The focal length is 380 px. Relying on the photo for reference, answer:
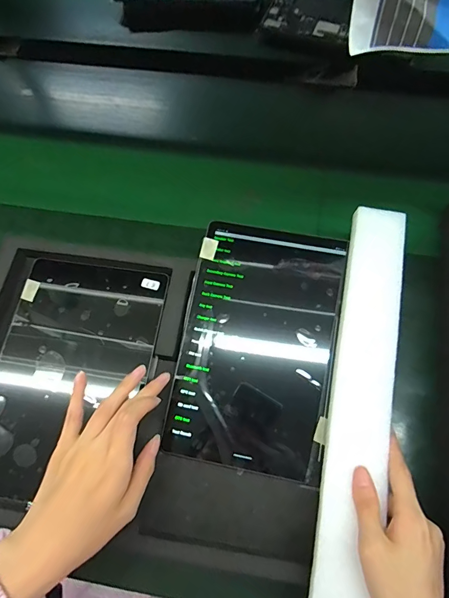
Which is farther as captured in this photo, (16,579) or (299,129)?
(299,129)

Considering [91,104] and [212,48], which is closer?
[91,104]

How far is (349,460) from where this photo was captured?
0.34m

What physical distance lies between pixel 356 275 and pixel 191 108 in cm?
41.4

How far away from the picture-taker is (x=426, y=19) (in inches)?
8.84

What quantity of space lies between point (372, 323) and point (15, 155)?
53.5 centimetres

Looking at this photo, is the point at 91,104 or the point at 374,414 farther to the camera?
the point at 91,104

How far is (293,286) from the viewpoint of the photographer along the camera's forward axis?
16.44 inches

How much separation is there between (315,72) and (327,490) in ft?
1.99

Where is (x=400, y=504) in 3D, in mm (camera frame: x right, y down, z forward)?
(141, 165, 307)

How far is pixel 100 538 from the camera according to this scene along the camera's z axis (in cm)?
29.2

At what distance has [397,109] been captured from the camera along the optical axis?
0.61 m

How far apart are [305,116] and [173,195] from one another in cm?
26.8

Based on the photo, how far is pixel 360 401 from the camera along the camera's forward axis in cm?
35.8

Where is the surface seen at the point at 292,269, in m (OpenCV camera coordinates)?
(0.076, -0.033, 0.423)

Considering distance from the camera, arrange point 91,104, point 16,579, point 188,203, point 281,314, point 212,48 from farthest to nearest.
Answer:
point 212,48 → point 91,104 → point 188,203 → point 281,314 → point 16,579

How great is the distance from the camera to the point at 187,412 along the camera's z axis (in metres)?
0.39

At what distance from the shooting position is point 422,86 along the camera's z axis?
59.7 cm

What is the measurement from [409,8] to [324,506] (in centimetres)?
36.4

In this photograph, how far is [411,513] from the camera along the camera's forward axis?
29.9 cm

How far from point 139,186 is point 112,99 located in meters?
0.17

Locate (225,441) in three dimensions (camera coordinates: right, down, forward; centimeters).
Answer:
(0.1, 14.3, 38.4)

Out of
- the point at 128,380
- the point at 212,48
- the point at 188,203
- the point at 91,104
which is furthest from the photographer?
the point at 212,48
